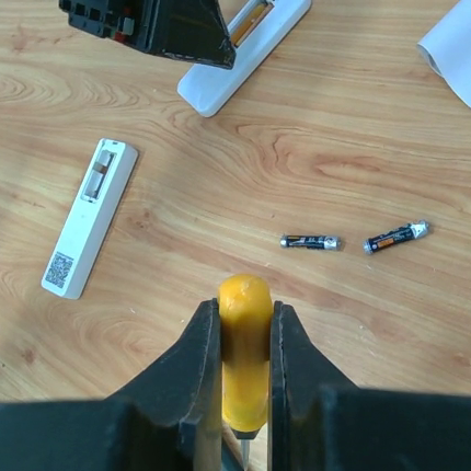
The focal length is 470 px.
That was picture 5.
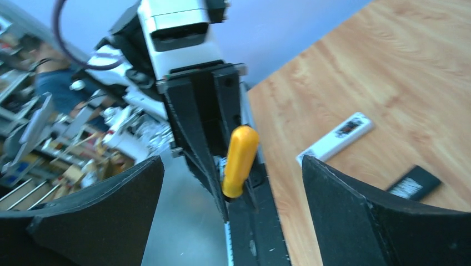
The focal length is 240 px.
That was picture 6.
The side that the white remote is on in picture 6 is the right.
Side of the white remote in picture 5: left.
